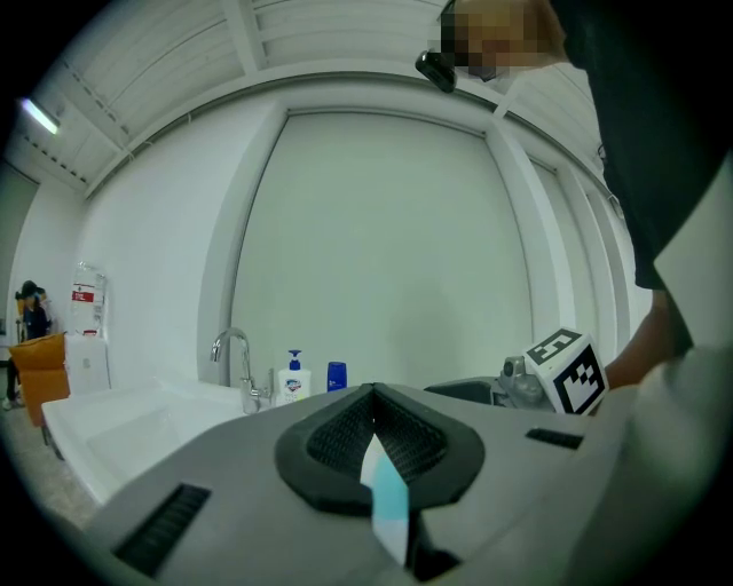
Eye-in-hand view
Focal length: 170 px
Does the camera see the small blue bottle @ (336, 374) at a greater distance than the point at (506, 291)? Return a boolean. False
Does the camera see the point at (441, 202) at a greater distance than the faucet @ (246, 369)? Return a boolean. True
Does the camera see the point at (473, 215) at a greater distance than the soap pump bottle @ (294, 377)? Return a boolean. True
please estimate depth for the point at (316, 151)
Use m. About 0.783 m.
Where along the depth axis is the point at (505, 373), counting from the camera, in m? About 0.158 m.
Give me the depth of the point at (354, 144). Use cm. About 80.6 cm.
